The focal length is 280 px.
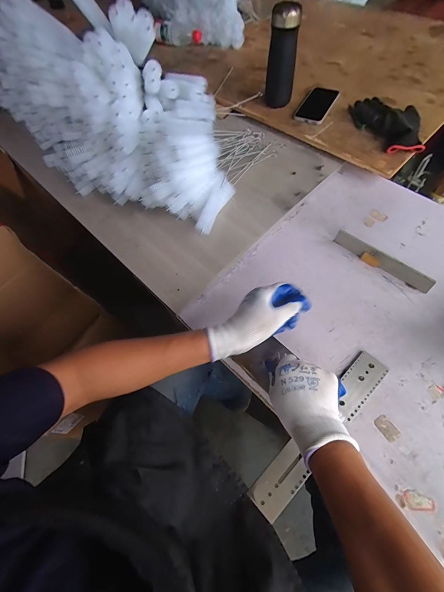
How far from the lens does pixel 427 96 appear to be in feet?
2.526

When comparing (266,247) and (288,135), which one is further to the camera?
(288,135)

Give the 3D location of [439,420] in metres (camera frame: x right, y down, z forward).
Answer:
(0.340, 0.195, 0.435)

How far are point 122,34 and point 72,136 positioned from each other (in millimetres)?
240

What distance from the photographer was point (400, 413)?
0.446 meters

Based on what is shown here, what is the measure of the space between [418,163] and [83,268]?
5.062 feet

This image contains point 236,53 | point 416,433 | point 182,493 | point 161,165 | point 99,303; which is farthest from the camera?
point 99,303

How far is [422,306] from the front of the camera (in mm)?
521

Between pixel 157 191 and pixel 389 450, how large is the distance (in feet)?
2.074

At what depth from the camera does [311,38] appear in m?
1.035

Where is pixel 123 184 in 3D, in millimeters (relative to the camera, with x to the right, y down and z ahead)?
(-219, -249, 623)

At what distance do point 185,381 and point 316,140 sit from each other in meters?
0.670

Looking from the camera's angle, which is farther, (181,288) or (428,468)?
(181,288)

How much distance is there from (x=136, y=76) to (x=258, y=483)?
0.812m

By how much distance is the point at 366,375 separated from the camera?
470mm

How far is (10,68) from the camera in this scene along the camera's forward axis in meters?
0.652

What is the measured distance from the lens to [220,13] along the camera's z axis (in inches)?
37.94

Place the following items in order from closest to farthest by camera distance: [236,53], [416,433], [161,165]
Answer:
[416,433]
[161,165]
[236,53]

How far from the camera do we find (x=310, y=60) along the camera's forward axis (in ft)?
3.061

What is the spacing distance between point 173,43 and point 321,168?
35.17 inches

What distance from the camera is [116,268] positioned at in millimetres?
1403

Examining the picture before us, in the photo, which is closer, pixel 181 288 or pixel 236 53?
pixel 181 288

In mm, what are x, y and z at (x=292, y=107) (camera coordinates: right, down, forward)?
(201, -534, 788)
